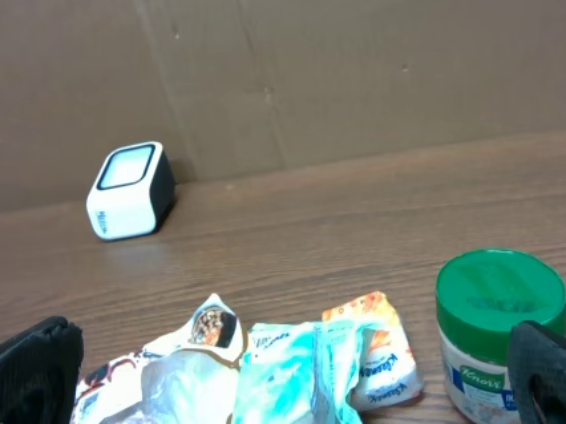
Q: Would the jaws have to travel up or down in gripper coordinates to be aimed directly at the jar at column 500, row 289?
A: down
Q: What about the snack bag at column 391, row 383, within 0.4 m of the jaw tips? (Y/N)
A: Y
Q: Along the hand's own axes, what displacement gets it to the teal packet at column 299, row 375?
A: 0.002 m to the left, 0.113 m down and 0.090 m forward
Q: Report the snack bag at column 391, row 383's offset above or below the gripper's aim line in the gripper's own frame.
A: 0.151 m down
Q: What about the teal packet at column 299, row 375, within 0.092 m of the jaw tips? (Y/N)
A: N
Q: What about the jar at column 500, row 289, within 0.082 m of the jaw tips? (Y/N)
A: N
